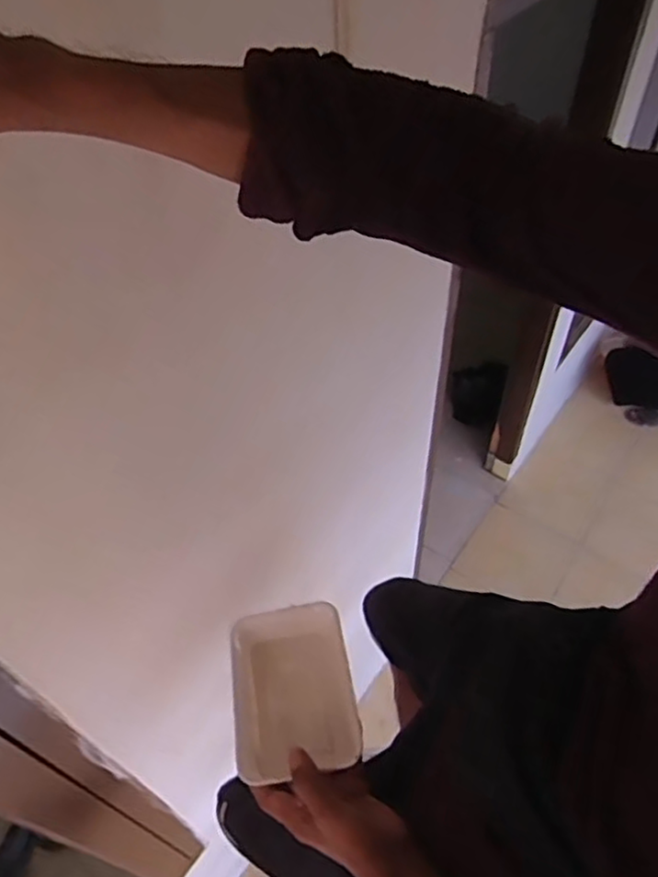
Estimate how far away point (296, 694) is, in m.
0.620
